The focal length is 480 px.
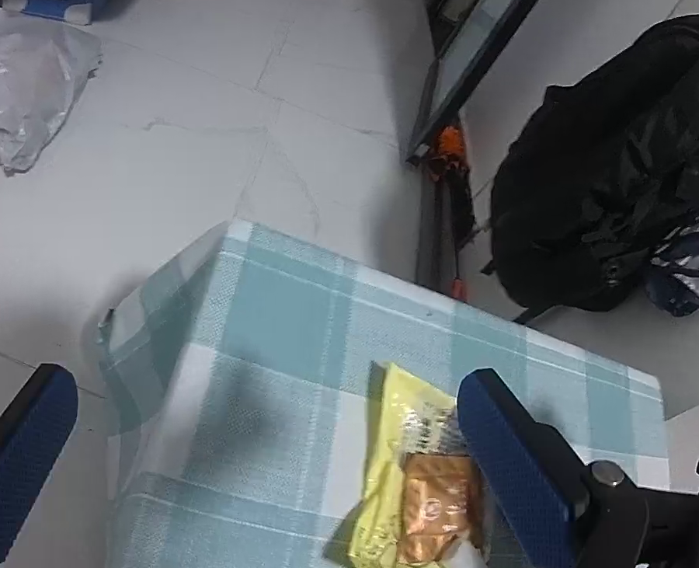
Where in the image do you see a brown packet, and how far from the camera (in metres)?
(436, 514), 0.239 metres

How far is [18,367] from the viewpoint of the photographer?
52.4 cm

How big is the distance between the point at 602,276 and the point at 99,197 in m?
0.744

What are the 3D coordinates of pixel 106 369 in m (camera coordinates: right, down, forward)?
(-0.234, 0.089, 0.420)

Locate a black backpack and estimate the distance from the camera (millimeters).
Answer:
(631, 180), 426 millimeters

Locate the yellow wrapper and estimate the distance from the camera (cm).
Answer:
(390, 460), 24.2 cm

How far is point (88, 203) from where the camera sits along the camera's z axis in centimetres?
69.3

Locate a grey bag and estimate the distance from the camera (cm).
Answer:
(1, 87), 56.1 cm

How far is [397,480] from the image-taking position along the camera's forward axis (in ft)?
0.781

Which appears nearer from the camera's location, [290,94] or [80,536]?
[80,536]

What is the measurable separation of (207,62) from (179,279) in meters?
0.893

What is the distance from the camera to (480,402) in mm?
105

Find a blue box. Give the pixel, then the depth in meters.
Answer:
(66,2), 0.834 meters

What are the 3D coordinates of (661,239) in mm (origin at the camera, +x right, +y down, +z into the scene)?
(346, -38, 441)

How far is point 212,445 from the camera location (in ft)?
0.693

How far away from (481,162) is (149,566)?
1.032 metres

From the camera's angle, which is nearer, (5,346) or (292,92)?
(5,346)

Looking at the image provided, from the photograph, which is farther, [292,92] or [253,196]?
[292,92]

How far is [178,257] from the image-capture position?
32.2cm

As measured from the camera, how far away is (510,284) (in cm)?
60.6

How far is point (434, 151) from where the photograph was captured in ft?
3.547

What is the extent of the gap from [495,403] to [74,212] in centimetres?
75.4
